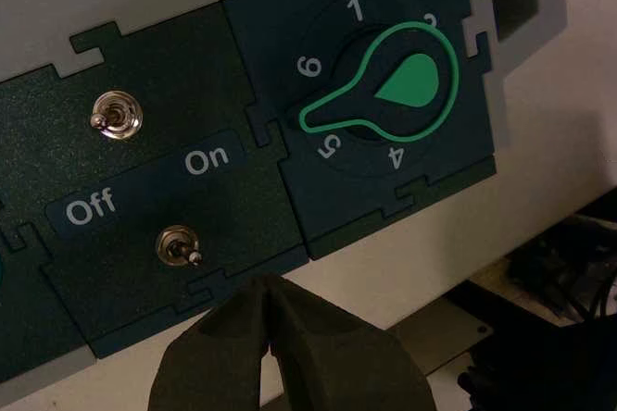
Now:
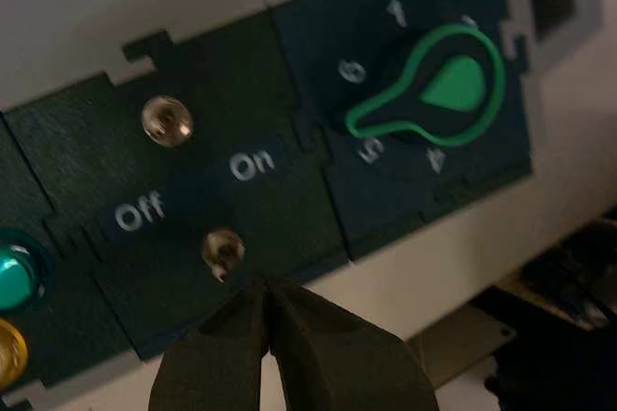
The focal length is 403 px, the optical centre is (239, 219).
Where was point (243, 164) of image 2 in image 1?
[197, 159]
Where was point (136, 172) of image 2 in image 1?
[86, 166]
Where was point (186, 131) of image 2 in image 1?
[136, 125]
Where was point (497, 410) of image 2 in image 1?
[469, 406]
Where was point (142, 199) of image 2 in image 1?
[92, 193]
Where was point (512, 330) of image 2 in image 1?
[489, 328]
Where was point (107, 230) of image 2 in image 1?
[57, 224]
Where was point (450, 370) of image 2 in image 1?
[426, 366]
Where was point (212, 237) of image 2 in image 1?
[166, 232]
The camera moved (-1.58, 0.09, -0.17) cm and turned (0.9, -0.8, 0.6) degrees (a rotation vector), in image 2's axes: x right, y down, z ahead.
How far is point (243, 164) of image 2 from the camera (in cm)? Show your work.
Match in image 1: (197, 159)
Lens distortion: small
Without the rotation = (197, 159) rotated by (-0.9, 0.8, -0.6) degrees = (202, 166)
Disparity in x = 202 − 243 = -41 px
Pixels from centre = 202 − 239 = -37 px
Depth = (focal length × move right − pixels from centre × move ahead) ÷ disparity = (403 × (-1.58) − (-37) × (-0.17)) ÷ (-41) = (-636.74 − 6.29) ÷ (-41) = -643.03 ÷ (-41) = 15.7 cm
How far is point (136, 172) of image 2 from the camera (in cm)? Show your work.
Match in image 1: (86, 166)
Lens distortion: small
Without the rotation = (86, 166) rotated by (-0.9, 0.8, -0.6) degrees = (92, 174)
Disparity in x = 92 − 136 = -44 px
Pixels from centre = 92 − 239 = -147 px
Depth = (focal length × move right − pixels from centre × move ahead) ÷ disparity = (403 × (-1.58) − (-147) × (-0.17)) ÷ (-44) = (-636.74 − 24.99) ÷ (-44) = -661.73 ÷ (-44) = 15.0 cm
